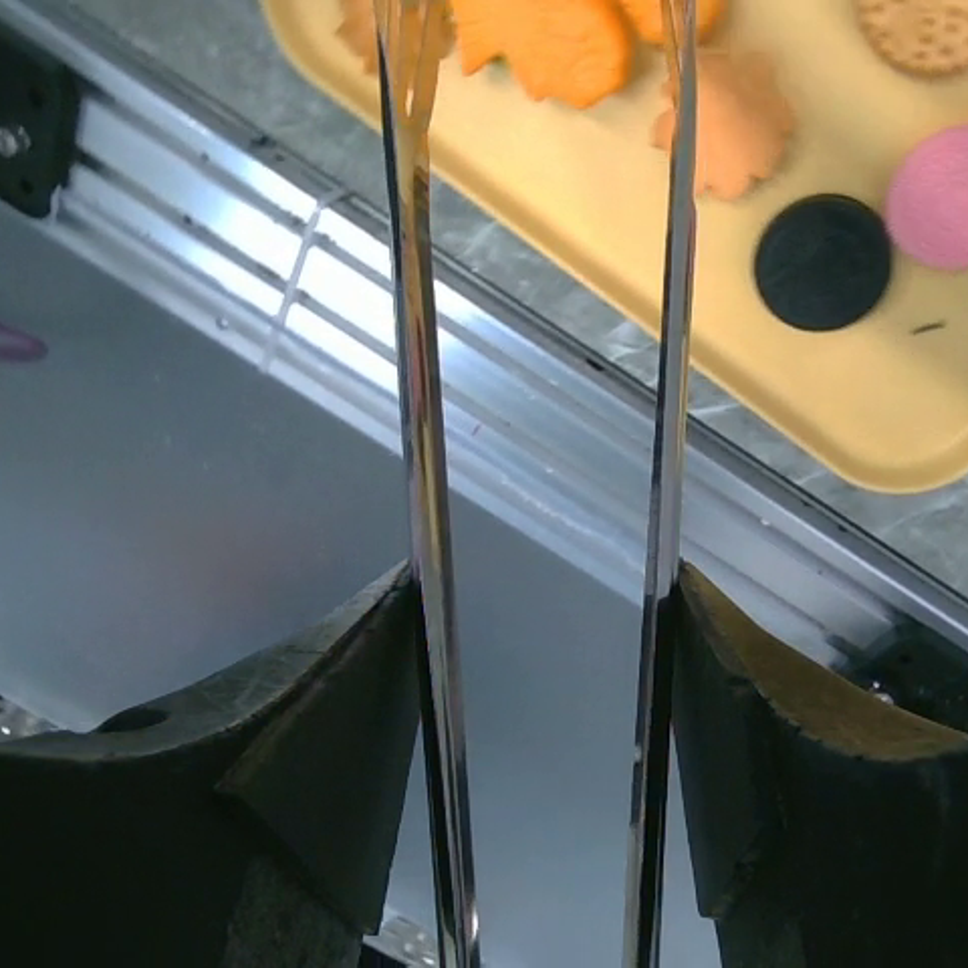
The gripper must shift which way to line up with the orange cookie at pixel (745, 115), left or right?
right
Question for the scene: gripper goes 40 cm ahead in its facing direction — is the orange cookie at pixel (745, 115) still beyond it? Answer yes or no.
no
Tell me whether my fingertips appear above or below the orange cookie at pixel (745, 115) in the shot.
below
